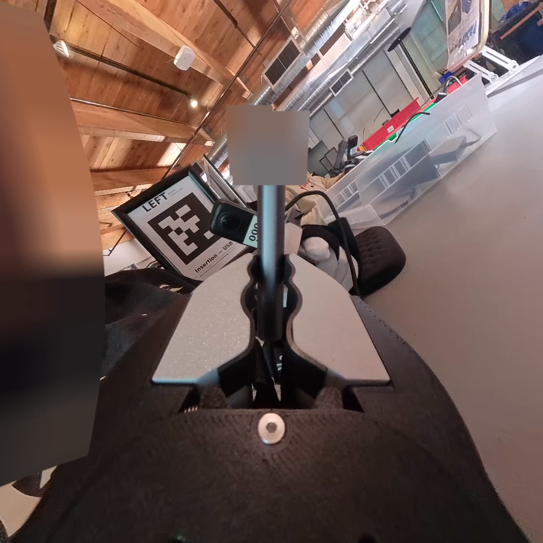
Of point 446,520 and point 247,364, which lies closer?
point 446,520

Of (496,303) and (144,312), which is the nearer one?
(496,303)

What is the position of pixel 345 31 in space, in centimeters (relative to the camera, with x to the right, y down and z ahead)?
(156.8, -508.3, 483.1)

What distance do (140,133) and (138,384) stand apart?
428.9 centimetres

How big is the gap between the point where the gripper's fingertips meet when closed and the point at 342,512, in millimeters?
117

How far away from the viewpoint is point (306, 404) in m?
0.158

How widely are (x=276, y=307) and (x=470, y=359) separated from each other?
120 millimetres

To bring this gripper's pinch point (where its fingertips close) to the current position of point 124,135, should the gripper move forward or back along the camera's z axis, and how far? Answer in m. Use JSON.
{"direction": "forward", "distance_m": 3.021}

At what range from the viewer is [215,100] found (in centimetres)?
456.0

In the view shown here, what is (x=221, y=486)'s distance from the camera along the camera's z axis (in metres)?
0.042

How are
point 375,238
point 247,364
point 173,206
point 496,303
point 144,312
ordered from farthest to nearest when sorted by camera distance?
point 173,206 → point 375,238 → point 144,312 → point 496,303 → point 247,364

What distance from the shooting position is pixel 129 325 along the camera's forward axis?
0.878 ft

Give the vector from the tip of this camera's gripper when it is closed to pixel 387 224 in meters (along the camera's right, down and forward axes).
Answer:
(0.206, -0.076, 0.259)

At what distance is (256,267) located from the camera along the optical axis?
0.120 metres

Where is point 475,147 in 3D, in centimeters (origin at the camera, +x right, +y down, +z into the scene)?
(36.6, -22.2, 40.8)

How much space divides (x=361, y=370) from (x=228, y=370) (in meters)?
0.039

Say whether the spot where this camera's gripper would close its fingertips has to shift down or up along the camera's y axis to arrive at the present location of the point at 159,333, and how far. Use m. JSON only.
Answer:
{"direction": "down", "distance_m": 0.029}

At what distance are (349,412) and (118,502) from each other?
4.7cm

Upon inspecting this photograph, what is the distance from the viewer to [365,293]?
0.872ft

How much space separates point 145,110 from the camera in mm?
3571

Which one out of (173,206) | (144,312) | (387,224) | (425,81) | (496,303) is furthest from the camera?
(425,81)

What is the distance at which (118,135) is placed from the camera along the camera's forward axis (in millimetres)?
3106

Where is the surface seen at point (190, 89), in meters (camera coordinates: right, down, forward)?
(-1.375, -3.083, 3.865)

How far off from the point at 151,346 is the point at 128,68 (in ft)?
13.519

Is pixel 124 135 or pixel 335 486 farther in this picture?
pixel 124 135

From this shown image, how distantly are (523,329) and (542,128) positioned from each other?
0.362 metres

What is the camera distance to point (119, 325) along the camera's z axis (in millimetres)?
262
